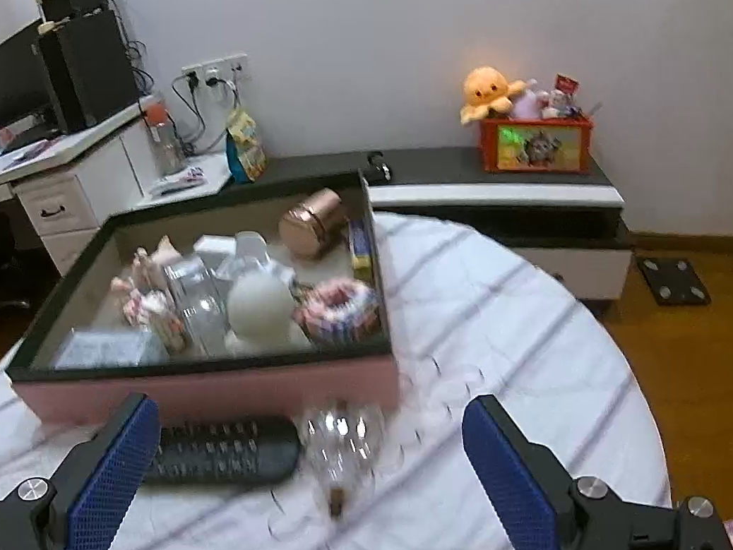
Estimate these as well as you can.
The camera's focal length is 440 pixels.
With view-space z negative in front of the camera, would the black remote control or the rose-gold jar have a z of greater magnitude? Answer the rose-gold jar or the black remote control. the rose-gold jar
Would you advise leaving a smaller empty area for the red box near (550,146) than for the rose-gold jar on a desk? no
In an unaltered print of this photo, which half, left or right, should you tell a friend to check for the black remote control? left
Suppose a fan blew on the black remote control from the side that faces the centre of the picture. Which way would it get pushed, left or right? left
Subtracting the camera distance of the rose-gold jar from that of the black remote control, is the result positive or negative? negative
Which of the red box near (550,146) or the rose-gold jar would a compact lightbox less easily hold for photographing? the red box
